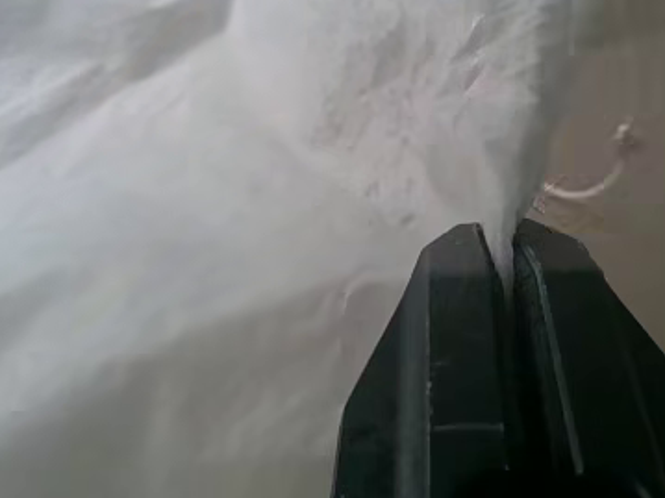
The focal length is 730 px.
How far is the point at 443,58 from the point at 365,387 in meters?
0.083

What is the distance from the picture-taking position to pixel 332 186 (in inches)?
5.25

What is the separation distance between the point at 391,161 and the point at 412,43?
0.095 feet

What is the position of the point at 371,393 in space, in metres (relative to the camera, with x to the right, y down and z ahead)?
(0.004, 0.013, 0.067)

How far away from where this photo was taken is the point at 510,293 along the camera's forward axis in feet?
0.260

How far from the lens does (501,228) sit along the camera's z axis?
0.086 meters

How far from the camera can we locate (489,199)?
0.091 metres

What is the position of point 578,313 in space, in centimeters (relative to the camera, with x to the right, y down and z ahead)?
(2.4, 0.6, 6.9)

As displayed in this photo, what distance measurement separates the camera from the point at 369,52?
0.146m

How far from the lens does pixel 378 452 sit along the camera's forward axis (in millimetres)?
62

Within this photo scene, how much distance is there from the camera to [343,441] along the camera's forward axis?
6.4 cm

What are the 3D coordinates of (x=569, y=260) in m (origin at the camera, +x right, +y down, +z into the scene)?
(0.026, 0.001, 0.077)

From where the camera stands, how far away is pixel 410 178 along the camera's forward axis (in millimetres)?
123

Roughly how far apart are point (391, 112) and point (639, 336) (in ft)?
0.254

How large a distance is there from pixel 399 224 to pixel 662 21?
26.5 cm

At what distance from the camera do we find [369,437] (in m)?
0.063
